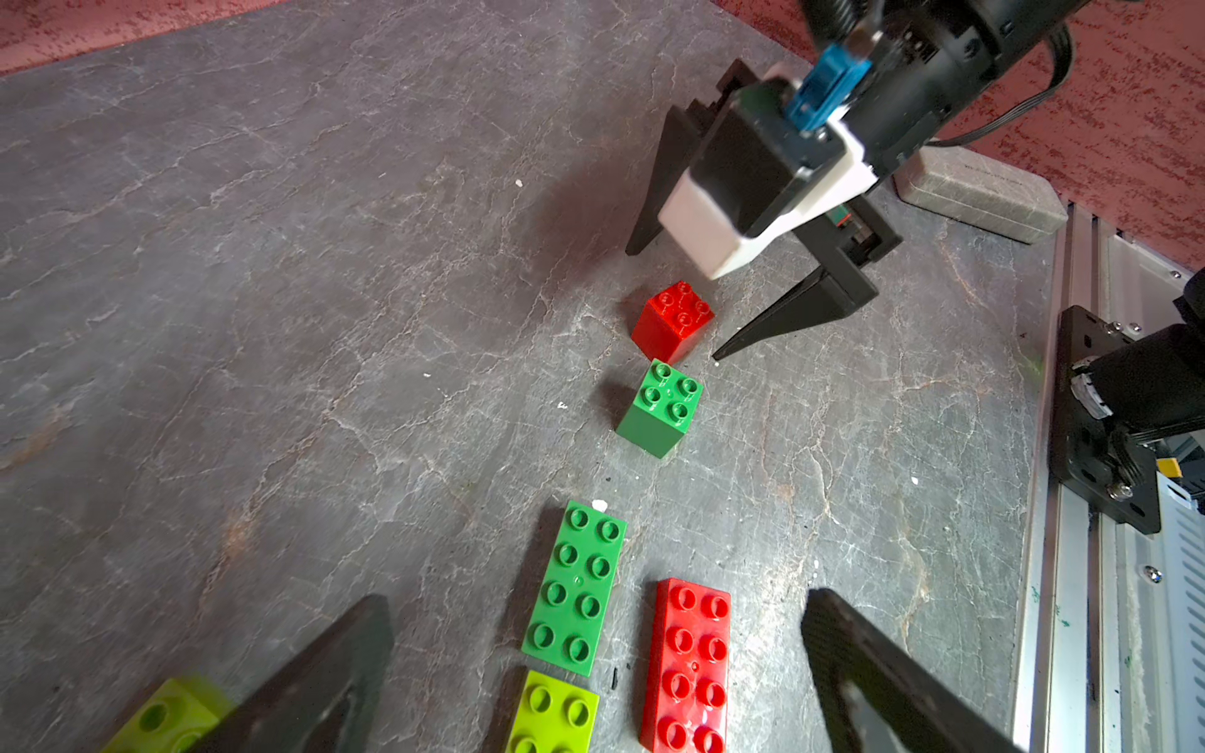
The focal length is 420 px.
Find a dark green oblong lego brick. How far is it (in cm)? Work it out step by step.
Location: (562, 634)
Edges: (544, 577), (608, 598)
Apparent size = √((608 - 544)² + (598 - 577)²) = 67 px
True size ≈ 3.1 cm
Depth = focal length · true size / apparent size = 420 · 3.1 / 67 = 19.4 cm
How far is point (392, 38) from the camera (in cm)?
38.5
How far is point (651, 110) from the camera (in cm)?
42.0
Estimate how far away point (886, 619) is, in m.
0.235
